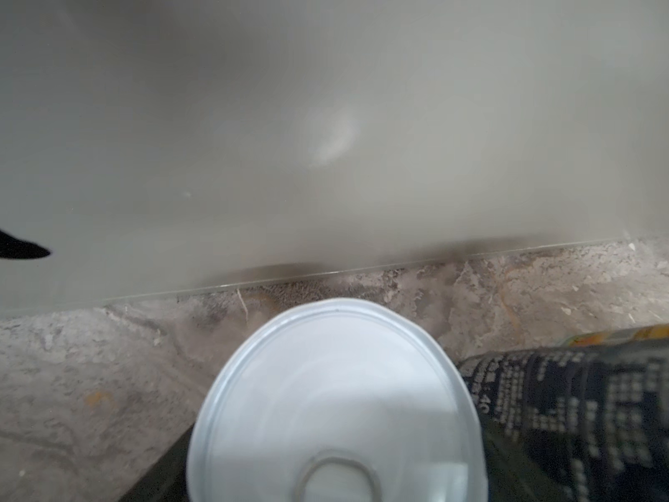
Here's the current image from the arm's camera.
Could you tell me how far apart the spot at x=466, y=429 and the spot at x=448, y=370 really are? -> 14 millimetres.
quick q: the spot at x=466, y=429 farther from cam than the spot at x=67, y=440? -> Nope.
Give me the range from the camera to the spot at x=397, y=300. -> 156 millimetres.
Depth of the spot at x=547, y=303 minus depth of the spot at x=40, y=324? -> 57 millimetres.
